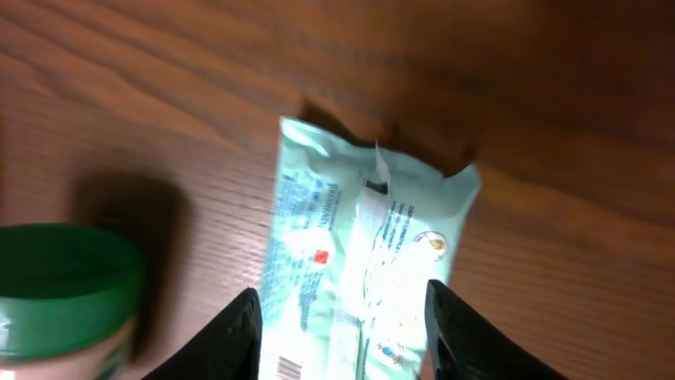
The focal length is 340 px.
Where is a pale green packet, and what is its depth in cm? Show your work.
Pixel: (371, 210)
Opposite edges: (268, 247), (449, 269)
Size in pixels = √((449 − 268)² + (269 − 247)²) = 182 px
True size ≈ 7.5 cm
Depth = focal length × true size ÷ size in pixels = 340 × 7.5 ÷ 182 = 14.0 cm
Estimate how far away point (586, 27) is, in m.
0.13
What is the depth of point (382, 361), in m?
0.15
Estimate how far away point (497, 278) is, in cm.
15.5
